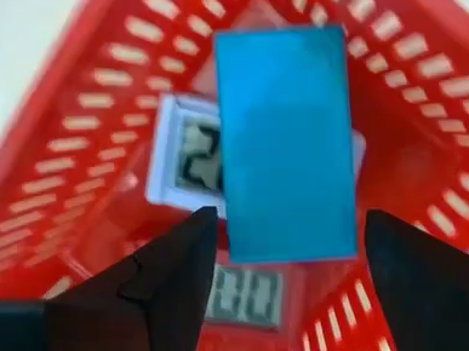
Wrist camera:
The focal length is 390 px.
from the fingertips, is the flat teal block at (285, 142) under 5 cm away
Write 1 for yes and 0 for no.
1

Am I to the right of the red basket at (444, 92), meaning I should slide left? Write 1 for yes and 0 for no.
0

